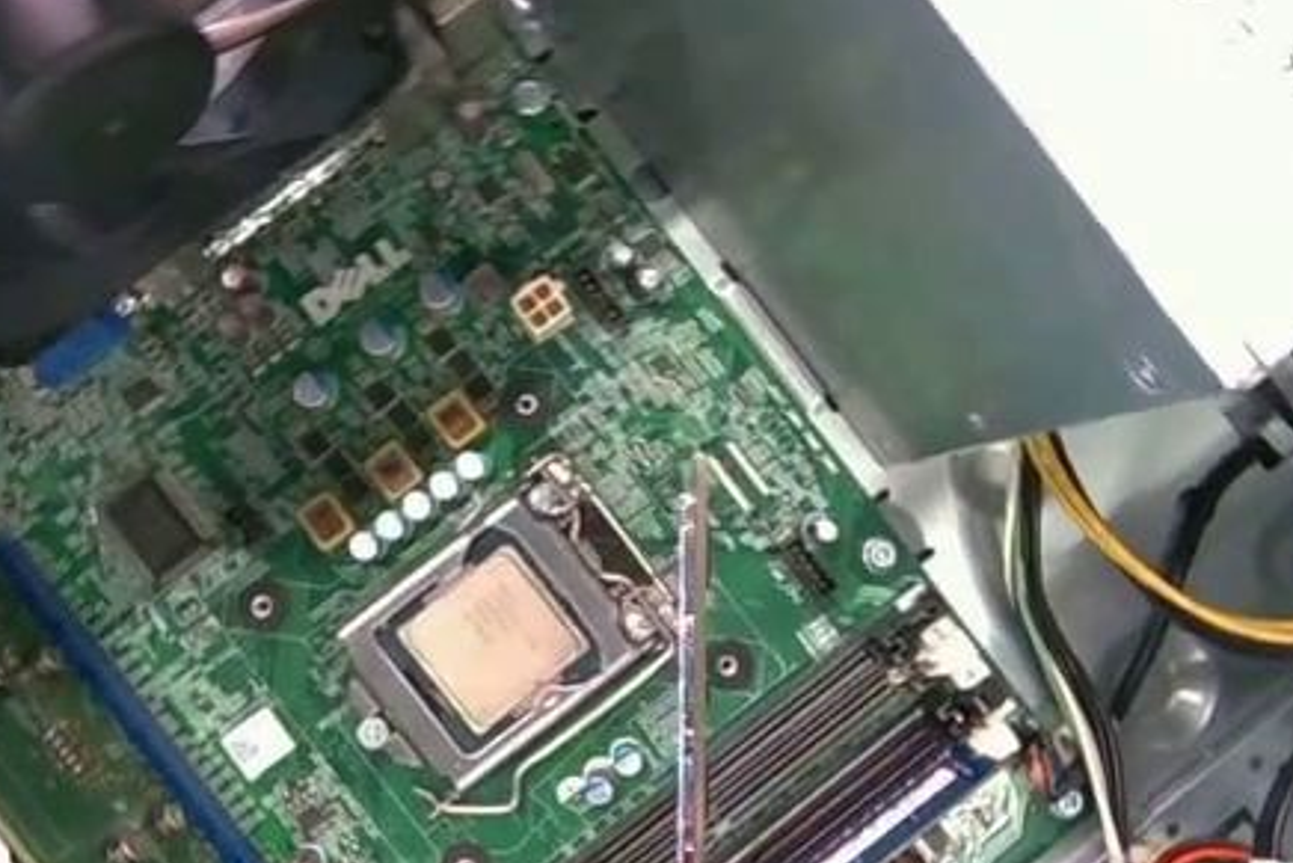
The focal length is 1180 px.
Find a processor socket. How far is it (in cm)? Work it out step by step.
Location: (538, 618)
Edge pixels: (395, 734), (628, 540)
Size in the image = √((628 − 395)² + (734 − 540)²) = 303 px
Actual size ≈ 6.8 cm
Depth = focal length × actual size / size in the image = 1180 × 6.8 / 303 = 26.5 cm
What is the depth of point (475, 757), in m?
0.262
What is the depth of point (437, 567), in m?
0.263
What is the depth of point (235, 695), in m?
0.266
